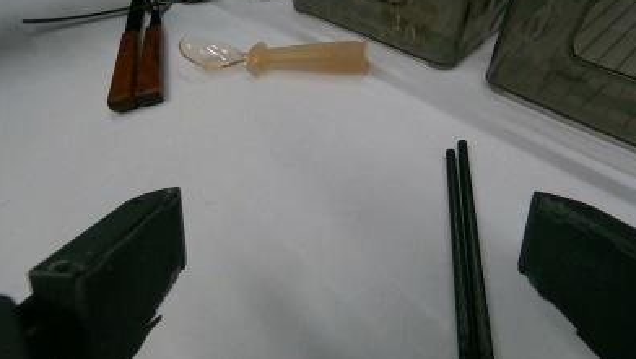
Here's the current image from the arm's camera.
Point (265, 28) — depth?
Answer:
~10.8 inches
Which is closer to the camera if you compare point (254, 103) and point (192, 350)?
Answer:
Point (192, 350)
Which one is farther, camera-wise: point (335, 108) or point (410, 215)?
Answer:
Point (335, 108)
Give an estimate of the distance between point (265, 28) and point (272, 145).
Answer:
~5.2 inches
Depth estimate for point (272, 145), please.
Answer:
~7.4 inches
